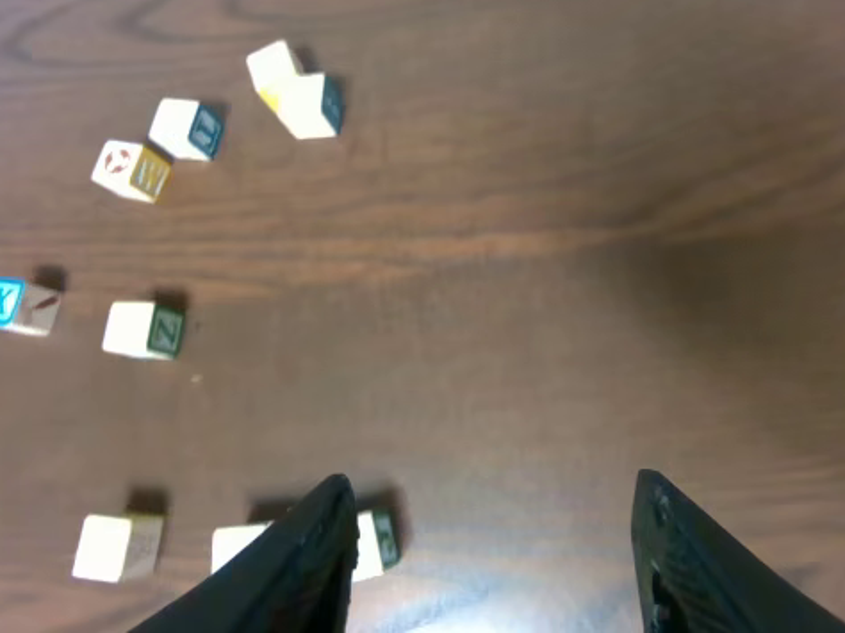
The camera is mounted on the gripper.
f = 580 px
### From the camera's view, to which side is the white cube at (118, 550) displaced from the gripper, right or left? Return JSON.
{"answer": "left"}

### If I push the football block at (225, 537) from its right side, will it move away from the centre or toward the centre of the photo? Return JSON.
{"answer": "away from the centre"}

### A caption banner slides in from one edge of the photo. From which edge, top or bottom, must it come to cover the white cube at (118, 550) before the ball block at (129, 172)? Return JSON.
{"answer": "bottom"}

